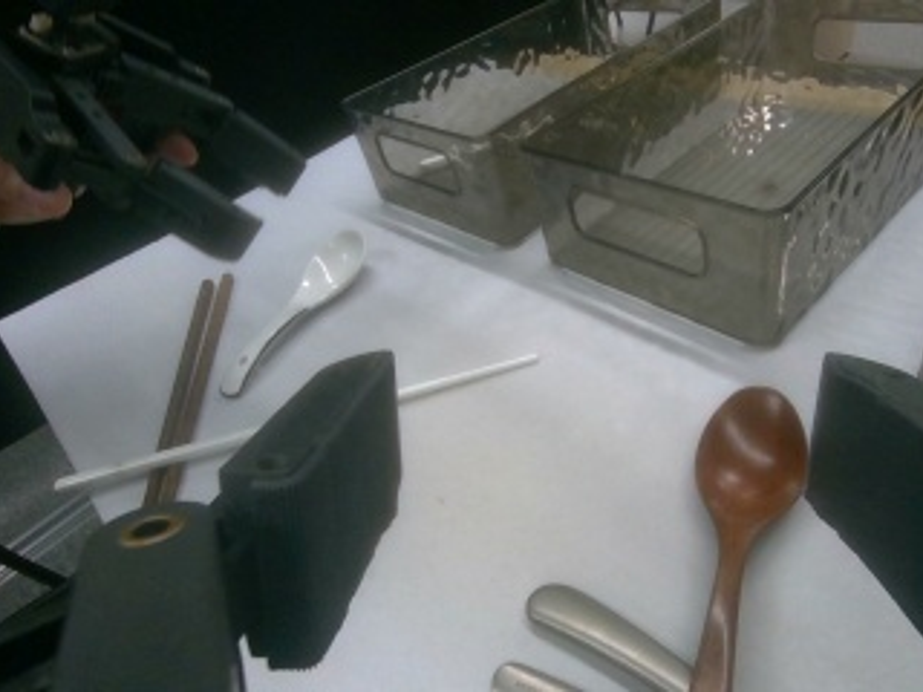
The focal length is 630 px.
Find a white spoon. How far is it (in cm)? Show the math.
Position in the image: (333, 266)
Opposite edges: (222, 380), (363, 239)
Size in pixels = √((363 - 222)² + (380 - 239)²) = 199 px
True size ≈ 12.3 cm
Distance from the camera = focal length · true size / size in pixels = 630 · 12.3 / 199 = 38.9 cm
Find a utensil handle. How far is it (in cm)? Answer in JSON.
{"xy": [563, 609], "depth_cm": 21.7}
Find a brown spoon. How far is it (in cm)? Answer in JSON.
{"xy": [754, 439], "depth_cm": 24.0}
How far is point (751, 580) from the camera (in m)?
0.22
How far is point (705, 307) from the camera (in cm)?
30.7
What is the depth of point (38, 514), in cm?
126.9
